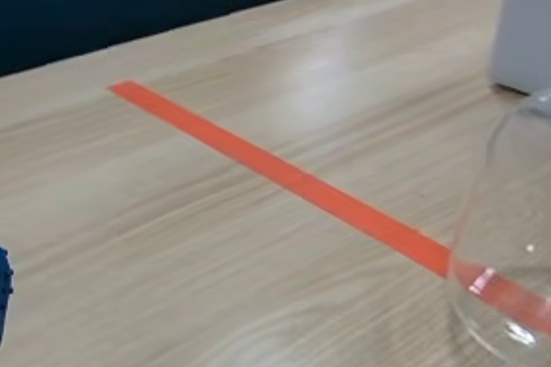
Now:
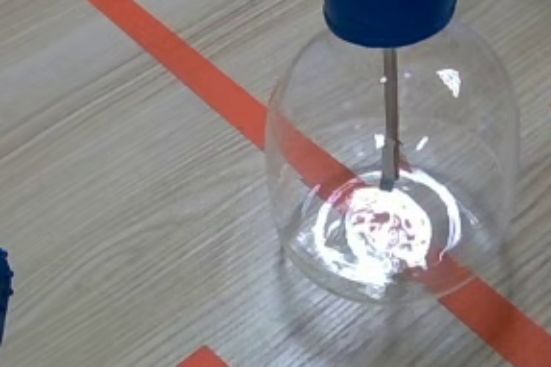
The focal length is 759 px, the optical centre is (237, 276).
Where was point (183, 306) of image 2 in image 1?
out of view
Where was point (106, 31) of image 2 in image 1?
[194, 146]
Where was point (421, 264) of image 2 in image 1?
out of view
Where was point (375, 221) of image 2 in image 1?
out of view
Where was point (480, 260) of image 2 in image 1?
out of view
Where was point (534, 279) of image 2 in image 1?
out of view
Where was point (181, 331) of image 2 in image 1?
out of view
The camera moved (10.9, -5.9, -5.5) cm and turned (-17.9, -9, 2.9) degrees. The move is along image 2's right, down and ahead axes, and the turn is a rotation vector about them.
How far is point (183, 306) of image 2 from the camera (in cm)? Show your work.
Match in image 1: out of view, so can't triangulate
Depth ≈ 31.5 cm
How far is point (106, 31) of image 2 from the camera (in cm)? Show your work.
Match in image 1: (194, 146)
Lens distortion: small
With the camera's turn undone = (194, 146) rotated by (17.9, 9, -2.9) degrees = (303, -123)
Shift in x = 303 - 106 = 197 px
Pixels from centre = 303 - 237 = 66 px
Depth = (focal length × move right - pixels from centre × move ahead) / shift = (759 × 10.9 - 66 × (-5.5)) / 197 = (8273.1 - (-363)) / 197 = 8636.1 / 197 = 43.8 cm
